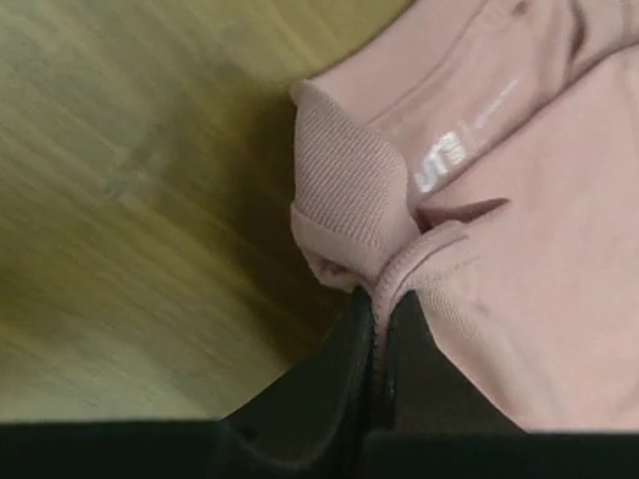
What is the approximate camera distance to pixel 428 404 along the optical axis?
85 mm

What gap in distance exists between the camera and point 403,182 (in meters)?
0.165

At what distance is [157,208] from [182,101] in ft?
0.086

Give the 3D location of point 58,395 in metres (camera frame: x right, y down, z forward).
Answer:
(-0.059, 0.035, 0.167)

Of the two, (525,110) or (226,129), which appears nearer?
(226,129)

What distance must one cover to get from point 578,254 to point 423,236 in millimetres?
119

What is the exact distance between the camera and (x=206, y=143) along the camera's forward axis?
174 millimetres

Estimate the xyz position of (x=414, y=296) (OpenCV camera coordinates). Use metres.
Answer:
(0.020, 0.012, 0.140)

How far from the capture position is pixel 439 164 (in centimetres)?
21.0

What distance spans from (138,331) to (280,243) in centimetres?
4.2

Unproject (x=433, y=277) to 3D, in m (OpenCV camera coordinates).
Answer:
(0.027, 0.009, 0.160)

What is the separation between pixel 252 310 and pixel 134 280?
0.032 meters

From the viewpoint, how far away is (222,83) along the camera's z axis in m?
0.173

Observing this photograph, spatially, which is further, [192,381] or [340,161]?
[192,381]

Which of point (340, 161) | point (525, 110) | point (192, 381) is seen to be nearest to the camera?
point (340, 161)

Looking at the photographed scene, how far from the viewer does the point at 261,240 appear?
0.186 m

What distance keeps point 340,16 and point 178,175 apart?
2.40 inches

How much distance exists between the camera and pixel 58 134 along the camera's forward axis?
0.157 meters

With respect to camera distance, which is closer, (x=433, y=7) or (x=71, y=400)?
(x=71, y=400)

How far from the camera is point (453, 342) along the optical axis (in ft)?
0.642

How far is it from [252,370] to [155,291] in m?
0.036

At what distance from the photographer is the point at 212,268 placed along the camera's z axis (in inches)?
7.09

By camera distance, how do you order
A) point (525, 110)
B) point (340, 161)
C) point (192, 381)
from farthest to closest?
point (525, 110) > point (192, 381) > point (340, 161)
